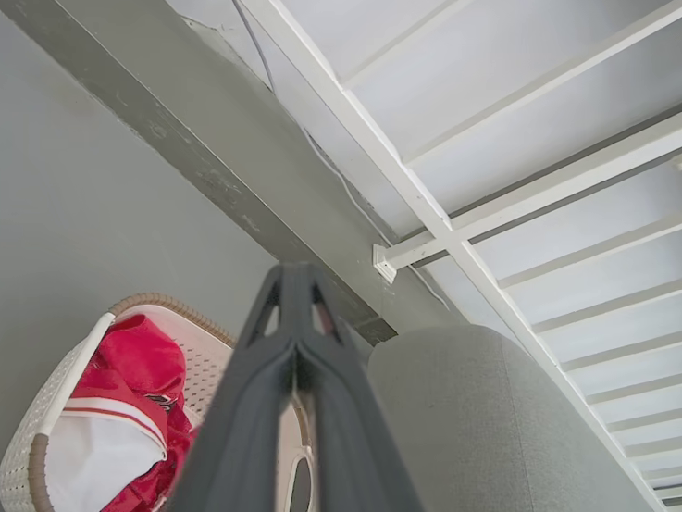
Query: Which has the larger depth value, pixel column 358, row 168 or pixel column 163, row 142?
Result: pixel column 358, row 168
Query: Please verify whether the lens is less than 1m from pixel column 415, row 352.
Result: yes
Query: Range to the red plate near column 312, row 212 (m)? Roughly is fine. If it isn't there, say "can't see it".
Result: can't see it
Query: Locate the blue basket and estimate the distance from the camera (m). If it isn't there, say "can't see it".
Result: can't see it
Query: At which pixel can you see the basket, and how far away, in m? If it isn't there, say "can't see it".
Result: column 23, row 477, 0.30m
